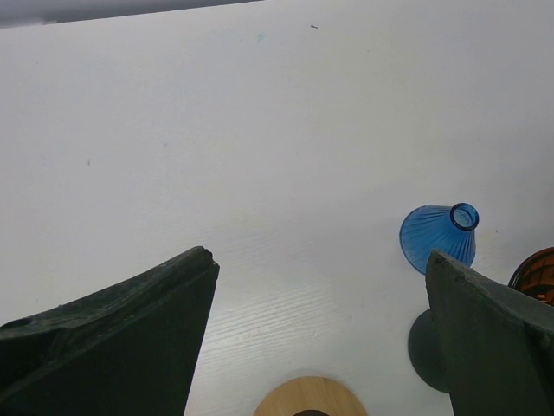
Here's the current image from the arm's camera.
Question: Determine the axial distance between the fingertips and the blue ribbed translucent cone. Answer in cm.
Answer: 16.3 cm

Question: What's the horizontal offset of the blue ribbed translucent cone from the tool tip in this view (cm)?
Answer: right 12.0 cm

